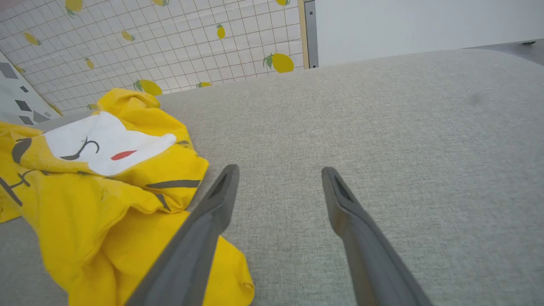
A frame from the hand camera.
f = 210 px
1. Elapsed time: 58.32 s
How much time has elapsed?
The elapsed time is 58.32 s.
2. Along the viewing direction, how far away is the spot at 63,200? In m, please. Digits only.
0.164
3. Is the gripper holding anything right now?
No, the gripper's fingers are open with nothing between them.
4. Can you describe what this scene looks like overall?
A crumpled yellow piece of fabric with white and dark details lies on the left side of a grey surface. Two dark gripper fingers reach in from the bottom of the view. Behind the surface is a white area with a grid and yellow lemon-like shapes, next to a plain white panel.
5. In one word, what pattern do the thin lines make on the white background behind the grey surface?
Grid
6. How far away from the viewer does the point @ 85,191 sit? In m, please. Digits only.
0.165
